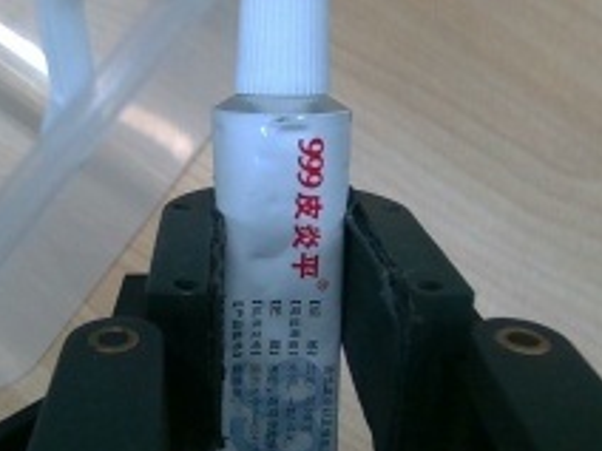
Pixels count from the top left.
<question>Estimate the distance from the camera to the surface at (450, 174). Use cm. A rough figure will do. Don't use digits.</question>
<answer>twenty-three centimetres</answer>
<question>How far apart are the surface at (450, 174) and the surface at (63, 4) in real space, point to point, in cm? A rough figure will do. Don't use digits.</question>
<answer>sixteen centimetres</answer>
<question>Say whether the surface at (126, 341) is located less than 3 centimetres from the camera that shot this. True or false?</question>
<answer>false</answer>
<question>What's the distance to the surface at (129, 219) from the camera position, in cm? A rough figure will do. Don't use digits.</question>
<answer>twenty-two centimetres</answer>
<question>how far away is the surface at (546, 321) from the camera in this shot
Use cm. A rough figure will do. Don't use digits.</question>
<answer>twenty-two centimetres</answer>
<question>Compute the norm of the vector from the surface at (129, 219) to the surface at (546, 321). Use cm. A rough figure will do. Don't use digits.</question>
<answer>fifteen centimetres</answer>
